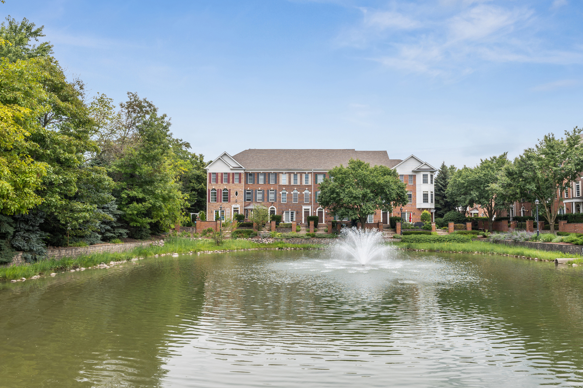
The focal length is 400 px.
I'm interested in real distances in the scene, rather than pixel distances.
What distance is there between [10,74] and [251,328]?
13.3 metres

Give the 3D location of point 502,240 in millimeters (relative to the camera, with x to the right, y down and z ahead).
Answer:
(18642, 4166, 35468)

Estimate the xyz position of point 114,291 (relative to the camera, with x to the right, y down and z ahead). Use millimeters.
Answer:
(-6184, 3424, 14079)

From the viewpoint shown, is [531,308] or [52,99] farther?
[52,99]

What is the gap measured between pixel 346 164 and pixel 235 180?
54.5 ft

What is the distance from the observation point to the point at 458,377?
6.25m

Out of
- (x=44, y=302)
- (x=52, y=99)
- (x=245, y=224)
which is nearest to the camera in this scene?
(x=44, y=302)

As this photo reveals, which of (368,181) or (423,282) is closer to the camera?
(423,282)

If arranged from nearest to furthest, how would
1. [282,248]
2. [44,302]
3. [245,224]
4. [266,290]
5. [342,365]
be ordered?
[342,365] → [44,302] → [266,290] → [282,248] → [245,224]

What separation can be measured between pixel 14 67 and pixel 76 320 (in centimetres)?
1053

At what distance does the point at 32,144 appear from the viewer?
53.7 ft

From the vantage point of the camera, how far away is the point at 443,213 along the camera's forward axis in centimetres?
6646

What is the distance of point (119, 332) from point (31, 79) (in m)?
13.0

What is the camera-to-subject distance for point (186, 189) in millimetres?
63369

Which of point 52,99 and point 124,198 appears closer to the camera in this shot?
point 52,99

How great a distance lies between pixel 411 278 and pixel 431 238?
957 inches

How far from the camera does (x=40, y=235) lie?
791 inches

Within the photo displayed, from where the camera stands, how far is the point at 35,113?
1656 centimetres

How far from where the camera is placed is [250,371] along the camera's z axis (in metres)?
6.54

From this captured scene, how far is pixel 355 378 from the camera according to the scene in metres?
6.22

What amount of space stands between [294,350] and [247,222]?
1671 inches

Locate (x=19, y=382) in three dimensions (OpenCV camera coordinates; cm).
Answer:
(-411, 286, 607)

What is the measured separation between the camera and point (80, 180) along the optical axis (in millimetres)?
22998
